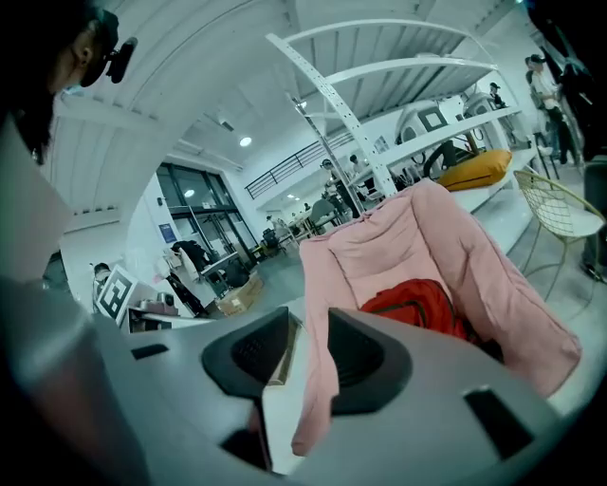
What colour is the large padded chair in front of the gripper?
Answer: Light pink
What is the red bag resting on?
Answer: The red bag is resting on the pink padded chair.
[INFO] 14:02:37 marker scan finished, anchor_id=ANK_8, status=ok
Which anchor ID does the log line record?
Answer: The log line records the anchor ID ANK_8.
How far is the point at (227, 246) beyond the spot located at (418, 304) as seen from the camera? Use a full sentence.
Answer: Along the viewing axis, the point at (227, 246) lies beyond the spot located at (418, 304) by 3.71m.
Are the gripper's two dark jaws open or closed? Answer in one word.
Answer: Open
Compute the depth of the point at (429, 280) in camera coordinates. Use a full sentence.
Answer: The point at (429, 280) lies at roughly 0.32m from the camera.
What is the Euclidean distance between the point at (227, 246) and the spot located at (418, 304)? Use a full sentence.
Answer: Going straight from the point at (227, 246) to the spot located at (418, 304) covers 4.66m.
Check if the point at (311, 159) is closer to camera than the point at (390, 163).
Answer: No.
